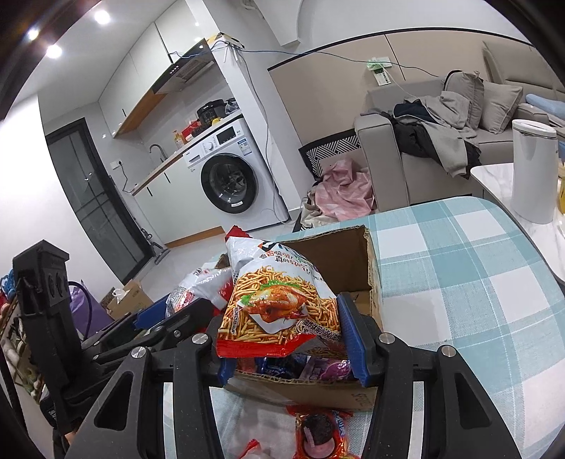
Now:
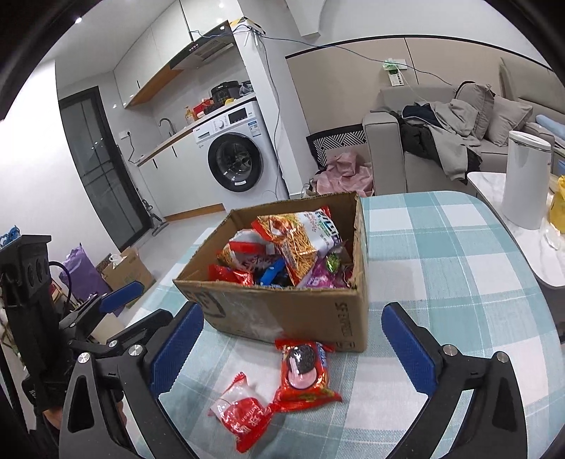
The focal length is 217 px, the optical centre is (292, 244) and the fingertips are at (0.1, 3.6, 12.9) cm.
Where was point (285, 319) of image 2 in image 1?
[295, 397]
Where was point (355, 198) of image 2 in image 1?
[365, 236]
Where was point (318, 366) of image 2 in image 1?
[336, 436]
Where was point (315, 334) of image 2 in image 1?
[330, 405]
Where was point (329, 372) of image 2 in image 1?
[348, 438]
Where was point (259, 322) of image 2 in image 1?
[267, 395]
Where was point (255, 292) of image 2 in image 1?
[260, 380]
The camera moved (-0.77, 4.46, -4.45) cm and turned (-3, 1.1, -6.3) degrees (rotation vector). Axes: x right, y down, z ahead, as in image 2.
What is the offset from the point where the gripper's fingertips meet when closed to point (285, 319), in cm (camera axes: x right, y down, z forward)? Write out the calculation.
Match in image 1: (295, 397)
Lens distortion: too large to triangulate
Estimated depth ≈ 19.4 cm
Right of the camera ≈ -0.7 cm
Down from the camera ≈ 7.0 cm
Offset = (right, down, depth) − fingertips = (-0.7, 7.0, 19.4) − (0.1, 3.6, 12.9) = (-0.8, 3.4, 6.5) cm
Between the fingers? no
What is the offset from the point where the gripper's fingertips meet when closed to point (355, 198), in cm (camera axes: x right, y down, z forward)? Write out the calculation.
Match in image 1: (365, 236)
Lens distortion: small
With the camera's turn undone = (365, 236) rotated by (3, -1.1, 6.3) degrees = (362, 233)
Parallax in y = 233 − 198 = 35 px
Pixels from centre = 233 − 244 = -11 px
Depth = (focal length × move down − pixels from centre × move ahead) ÷ parallax = (217 × 4.46 − (-11) × (-4.45)) ÷ 35 = (967.82 − 48.95) ÷ 35 = 918.87 ÷ 35 = 26.3 cm
Right of the camera ≈ 8.0 cm
Down from the camera ≈ -5.8 cm
Offset = (right, down, depth) − fingertips = (8.0, -5.8, 26.3) − (0.1, 3.6, 12.9) = (7.9, -9.4, 13.4) cm
Between the fingers? no
